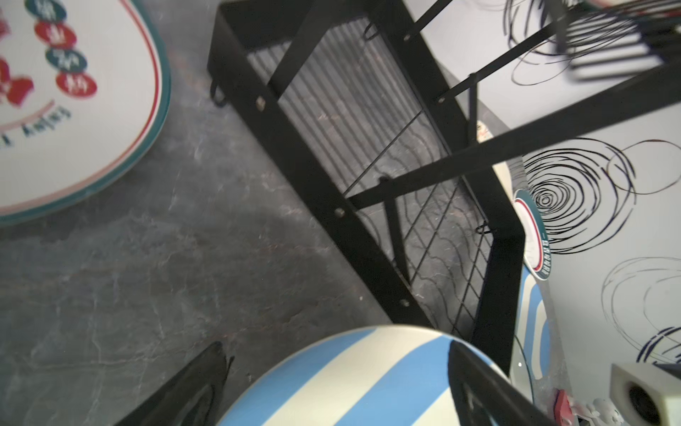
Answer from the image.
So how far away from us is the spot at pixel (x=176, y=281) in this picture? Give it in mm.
Looks like 168 millimeters.
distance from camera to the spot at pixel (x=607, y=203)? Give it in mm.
Roughly 592 millimeters.
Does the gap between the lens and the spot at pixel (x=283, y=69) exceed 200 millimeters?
no
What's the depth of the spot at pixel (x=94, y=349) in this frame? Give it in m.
Looks like 0.139 meters.
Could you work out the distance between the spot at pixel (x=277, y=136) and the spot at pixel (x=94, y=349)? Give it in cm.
~16.7 centimeters
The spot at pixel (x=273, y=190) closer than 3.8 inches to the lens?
no
